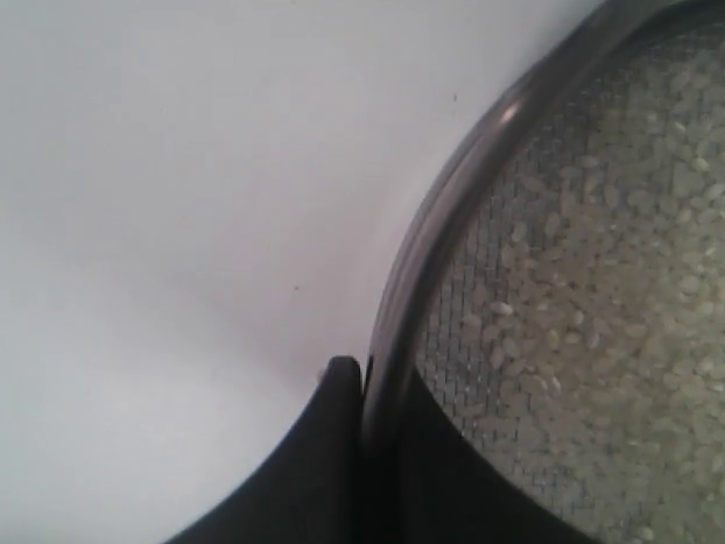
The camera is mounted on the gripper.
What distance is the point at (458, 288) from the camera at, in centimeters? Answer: About 12.6 centimeters from the camera.
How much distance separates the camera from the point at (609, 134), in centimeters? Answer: About 12.4 centimeters.
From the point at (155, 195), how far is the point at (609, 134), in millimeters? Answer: Best guess: 101 millimeters.
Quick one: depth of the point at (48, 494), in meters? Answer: Around 0.137 meters.
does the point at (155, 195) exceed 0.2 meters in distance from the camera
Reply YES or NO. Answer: NO.
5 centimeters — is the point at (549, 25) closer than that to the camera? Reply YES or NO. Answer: NO.
